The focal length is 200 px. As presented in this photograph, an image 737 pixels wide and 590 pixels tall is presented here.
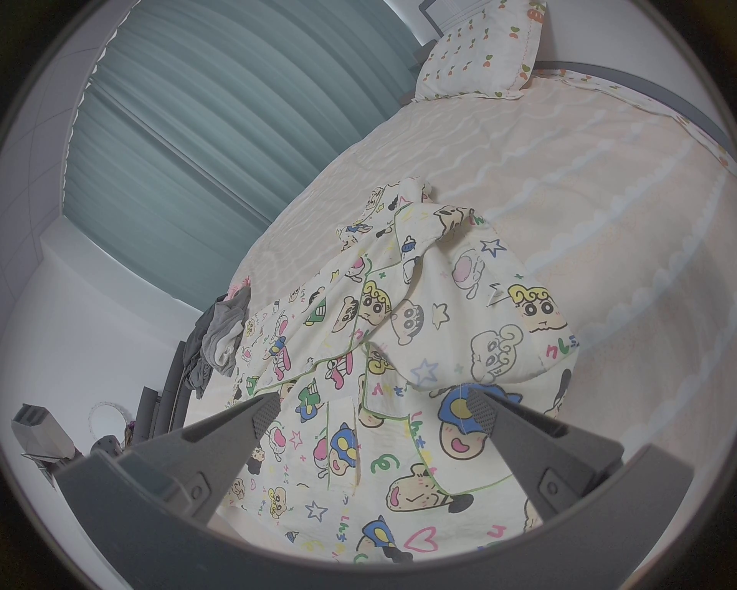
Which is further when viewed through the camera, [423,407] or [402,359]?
[402,359]

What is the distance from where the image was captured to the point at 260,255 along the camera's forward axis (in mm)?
928

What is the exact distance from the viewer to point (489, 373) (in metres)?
0.114

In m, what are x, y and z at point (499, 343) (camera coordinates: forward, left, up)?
(0.122, -0.092, -0.034)

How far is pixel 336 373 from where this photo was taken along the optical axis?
214 mm

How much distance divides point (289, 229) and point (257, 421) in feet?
2.743

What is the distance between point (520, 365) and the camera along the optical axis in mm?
104

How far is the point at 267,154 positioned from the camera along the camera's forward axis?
1.120 meters

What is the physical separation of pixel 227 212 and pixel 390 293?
5.770ft

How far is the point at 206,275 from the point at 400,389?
7.611 feet

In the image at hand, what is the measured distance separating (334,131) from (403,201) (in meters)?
1.342

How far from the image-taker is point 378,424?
0.479 ft

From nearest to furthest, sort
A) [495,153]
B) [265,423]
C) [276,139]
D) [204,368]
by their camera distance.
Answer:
[265,423] → [495,153] → [204,368] → [276,139]

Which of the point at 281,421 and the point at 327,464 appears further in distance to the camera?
the point at 281,421

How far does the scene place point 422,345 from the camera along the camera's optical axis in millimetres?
173

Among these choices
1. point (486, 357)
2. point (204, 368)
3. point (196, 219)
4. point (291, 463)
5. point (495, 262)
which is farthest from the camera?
point (196, 219)

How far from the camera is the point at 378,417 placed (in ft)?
0.482

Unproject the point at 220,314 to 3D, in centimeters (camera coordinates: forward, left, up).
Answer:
(54.8, 47.3, -6.2)

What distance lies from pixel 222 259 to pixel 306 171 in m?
1.166

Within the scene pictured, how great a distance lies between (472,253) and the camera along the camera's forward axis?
0.177 m

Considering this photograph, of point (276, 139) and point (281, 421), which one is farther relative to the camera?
point (276, 139)

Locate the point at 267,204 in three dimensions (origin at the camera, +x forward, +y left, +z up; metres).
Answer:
(1.381, 0.787, 0.713)
